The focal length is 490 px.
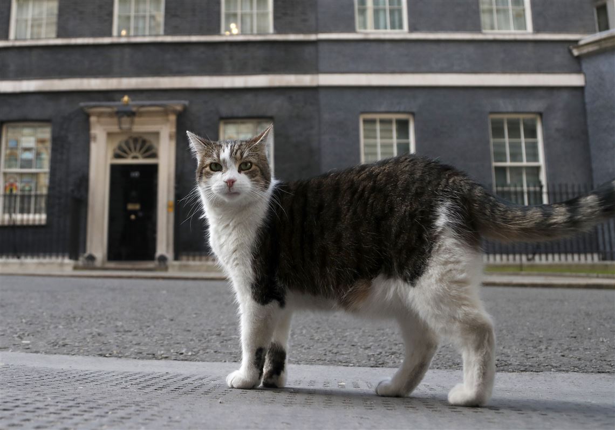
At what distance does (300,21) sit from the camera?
541 inches

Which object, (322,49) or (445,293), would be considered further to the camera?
(322,49)

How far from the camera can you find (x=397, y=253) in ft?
7.02

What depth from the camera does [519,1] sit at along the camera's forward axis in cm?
1383

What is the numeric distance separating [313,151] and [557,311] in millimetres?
8663

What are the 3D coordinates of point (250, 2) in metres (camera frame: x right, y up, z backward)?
(-1.64, 6.06, -13.97)

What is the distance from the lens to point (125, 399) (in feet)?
6.00

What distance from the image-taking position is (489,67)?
13617mm

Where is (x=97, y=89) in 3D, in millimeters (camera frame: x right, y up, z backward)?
(-5834, 3506, -13656)

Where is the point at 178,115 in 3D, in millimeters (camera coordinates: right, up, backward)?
(-3541, 2728, -13445)

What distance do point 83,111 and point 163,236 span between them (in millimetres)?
4157

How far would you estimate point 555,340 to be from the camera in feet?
13.3

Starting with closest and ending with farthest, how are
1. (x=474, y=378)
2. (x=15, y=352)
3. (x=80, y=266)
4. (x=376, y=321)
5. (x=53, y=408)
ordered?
1. (x=53, y=408)
2. (x=474, y=378)
3. (x=376, y=321)
4. (x=15, y=352)
5. (x=80, y=266)

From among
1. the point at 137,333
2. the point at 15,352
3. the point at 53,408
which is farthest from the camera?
the point at 137,333

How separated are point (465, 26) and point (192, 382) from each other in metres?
13.7

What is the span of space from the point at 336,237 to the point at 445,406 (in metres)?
0.87

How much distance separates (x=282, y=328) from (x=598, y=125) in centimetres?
1370

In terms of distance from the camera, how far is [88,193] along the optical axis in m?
13.2

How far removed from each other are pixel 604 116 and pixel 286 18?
903cm

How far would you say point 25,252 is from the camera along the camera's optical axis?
12992 mm

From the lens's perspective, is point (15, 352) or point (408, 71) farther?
point (408, 71)

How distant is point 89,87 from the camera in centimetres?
1365

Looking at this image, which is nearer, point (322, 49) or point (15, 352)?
point (15, 352)
